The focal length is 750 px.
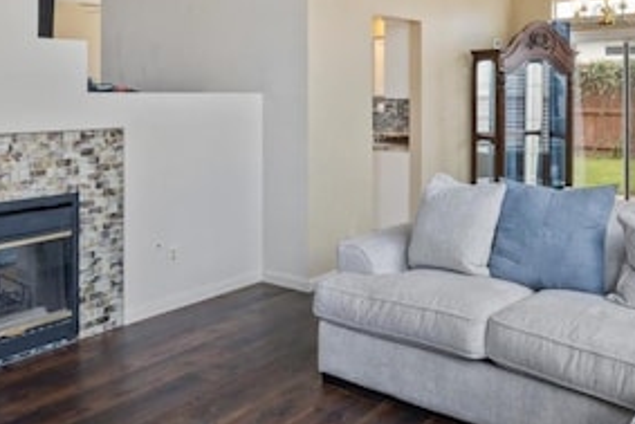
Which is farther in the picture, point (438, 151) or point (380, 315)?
point (438, 151)

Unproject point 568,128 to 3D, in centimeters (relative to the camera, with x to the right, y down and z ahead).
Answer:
(219, -72, 656)

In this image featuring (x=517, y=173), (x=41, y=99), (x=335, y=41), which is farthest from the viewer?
(x=517, y=173)

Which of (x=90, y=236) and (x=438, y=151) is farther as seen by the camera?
(x=438, y=151)

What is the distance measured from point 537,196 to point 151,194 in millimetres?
2365

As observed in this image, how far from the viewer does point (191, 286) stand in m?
4.99

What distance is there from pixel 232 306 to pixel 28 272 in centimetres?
135

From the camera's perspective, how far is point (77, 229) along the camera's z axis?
13.8ft

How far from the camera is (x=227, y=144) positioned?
5181 mm

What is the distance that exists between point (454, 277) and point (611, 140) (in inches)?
164

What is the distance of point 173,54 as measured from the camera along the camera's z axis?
5937mm

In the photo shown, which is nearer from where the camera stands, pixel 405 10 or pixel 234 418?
pixel 234 418

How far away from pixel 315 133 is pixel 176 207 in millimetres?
1108

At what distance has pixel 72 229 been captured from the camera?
13.8 feet

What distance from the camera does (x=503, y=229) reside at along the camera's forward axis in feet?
11.6

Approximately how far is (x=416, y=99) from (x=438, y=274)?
10.4 feet

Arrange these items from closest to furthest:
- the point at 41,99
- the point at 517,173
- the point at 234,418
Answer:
the point at 234,418, the point at 41,99, the point at 517,173

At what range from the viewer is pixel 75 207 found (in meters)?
4.19

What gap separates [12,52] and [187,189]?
1.46 metres

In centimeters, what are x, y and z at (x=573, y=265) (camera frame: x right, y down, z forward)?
(113, 24, 333)

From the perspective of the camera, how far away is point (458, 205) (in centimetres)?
366

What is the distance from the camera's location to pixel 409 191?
672 cm

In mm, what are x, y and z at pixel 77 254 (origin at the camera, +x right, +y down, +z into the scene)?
(-1362, 242, 4228)
